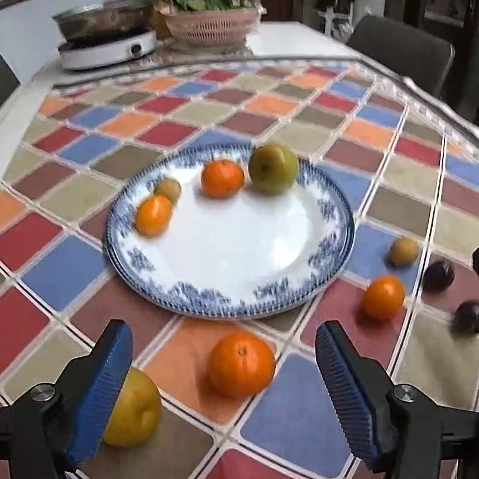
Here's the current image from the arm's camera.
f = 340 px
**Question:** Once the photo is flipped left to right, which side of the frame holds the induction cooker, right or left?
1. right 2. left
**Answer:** 1

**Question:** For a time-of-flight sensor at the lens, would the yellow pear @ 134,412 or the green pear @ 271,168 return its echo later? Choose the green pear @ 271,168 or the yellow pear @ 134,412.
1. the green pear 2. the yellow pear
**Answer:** 1

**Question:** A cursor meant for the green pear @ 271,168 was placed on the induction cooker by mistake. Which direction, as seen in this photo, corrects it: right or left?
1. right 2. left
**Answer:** 1

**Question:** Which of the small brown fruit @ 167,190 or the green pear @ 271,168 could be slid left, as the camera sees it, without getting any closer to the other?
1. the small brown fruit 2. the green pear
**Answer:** 1

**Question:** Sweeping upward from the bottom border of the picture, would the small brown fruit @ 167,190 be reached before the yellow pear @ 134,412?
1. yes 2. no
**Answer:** 2

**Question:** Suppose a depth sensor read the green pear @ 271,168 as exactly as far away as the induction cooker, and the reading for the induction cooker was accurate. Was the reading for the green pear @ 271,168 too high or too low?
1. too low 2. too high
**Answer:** 2

